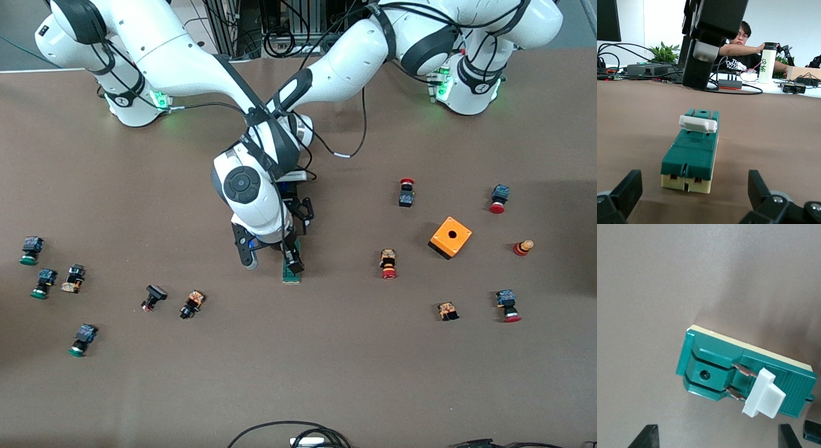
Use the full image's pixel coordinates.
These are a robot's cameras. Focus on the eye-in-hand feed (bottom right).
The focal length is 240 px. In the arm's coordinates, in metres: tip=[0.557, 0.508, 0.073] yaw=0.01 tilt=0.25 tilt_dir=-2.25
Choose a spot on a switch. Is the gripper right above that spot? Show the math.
Switch: at (720, 366)
Spot straight below the gripper: (729, 399)
Error right in the image ≈ -0.005 m
Error up in the image ≈ 0.037 m
Image right, in the arm's axes = (cos(yaw), sin(yaw)) = (cos(0.01), sin(0.01)) = (1.000, 0.010)
Image up, in the arm's axes = (-sin(yaw), cos(yaw)) = (-0.010, 1.000)
Move = error right × image right + error up × image up = -0.005 × (1.000, 0.010) + 0.037 × (-0.010, 1.000) = (-0.005, 0.037) m
Target = tip + move = (0.557, 0.508) + (-0.005, 0.037) = (0.552, 0.545) m
Length of the move = √((-0.005)² + 0.037²) = 0.037 m
Lined up (within 0.02 m)? 0.037 ≥ 0.02, so no
